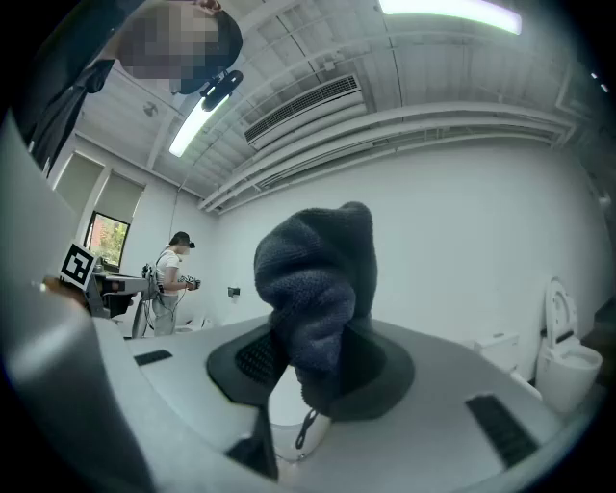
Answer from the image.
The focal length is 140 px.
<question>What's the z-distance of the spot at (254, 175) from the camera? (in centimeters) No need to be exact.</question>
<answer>Looks like 179 centimeters.</answer>
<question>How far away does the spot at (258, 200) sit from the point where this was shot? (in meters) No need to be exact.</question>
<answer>I'd estimate 2.19 meters.</answer>
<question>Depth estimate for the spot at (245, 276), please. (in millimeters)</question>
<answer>1876 millimeters.</answer>
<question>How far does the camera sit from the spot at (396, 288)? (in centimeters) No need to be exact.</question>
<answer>Around 103 centimeters.</answer>
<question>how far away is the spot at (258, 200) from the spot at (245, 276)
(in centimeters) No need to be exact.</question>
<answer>Best guess: 118 centimeters.</answer>
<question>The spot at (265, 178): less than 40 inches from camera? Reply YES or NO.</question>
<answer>NO</answer>
